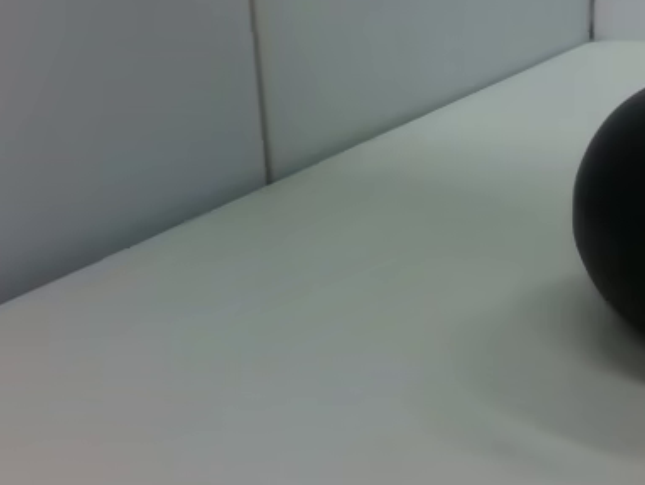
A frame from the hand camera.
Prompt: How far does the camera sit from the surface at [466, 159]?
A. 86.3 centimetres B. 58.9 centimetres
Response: B

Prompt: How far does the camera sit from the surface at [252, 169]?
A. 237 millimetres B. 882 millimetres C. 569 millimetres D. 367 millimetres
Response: C

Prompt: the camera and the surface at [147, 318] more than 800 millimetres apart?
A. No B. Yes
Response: A

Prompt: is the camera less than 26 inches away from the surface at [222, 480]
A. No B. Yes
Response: B

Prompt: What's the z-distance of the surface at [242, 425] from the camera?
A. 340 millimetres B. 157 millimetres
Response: A

